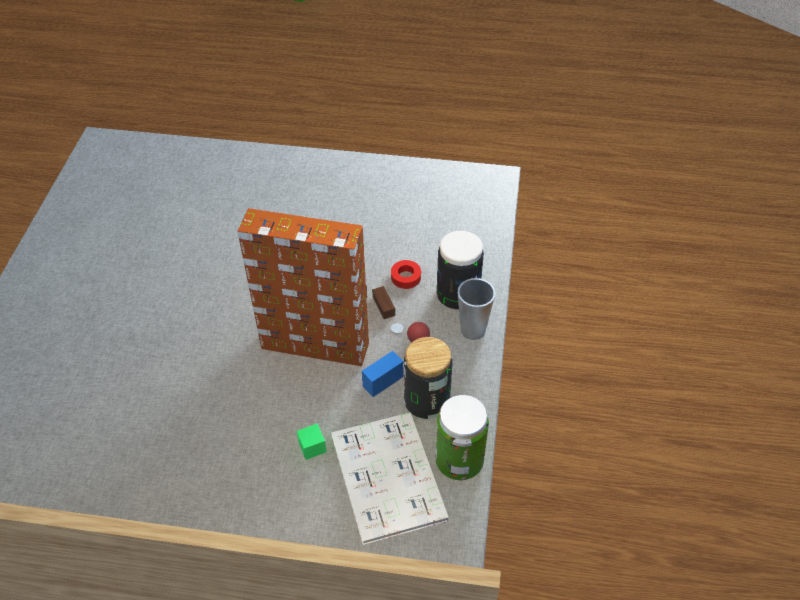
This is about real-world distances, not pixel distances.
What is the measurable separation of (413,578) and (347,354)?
2.151ft

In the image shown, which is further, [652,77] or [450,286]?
[652,77]

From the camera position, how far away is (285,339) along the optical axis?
5.370 ft

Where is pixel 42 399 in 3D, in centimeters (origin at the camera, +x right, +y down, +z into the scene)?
(-63.6, 17.7, 160.8)

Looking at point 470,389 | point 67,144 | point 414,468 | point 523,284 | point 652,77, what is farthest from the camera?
point 652,77

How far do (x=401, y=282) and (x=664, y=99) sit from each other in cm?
222.1

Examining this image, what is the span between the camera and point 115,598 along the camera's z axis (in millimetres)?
1214

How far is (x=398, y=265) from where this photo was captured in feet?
5.86

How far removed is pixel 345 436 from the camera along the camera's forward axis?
60.56 inches

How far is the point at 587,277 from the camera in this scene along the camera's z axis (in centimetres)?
296.5

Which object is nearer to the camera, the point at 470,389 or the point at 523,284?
the point at 470,389

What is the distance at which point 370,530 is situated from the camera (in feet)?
4.68

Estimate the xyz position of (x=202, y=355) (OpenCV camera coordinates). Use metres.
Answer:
(-0.364, 0.102, 1.669)

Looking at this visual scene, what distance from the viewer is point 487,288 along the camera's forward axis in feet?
5.39

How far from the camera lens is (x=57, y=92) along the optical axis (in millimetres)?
3622

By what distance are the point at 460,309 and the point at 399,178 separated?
0.46 m

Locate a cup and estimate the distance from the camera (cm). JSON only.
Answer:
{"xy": [475, 314], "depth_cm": 161.9}

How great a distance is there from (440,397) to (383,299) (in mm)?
274
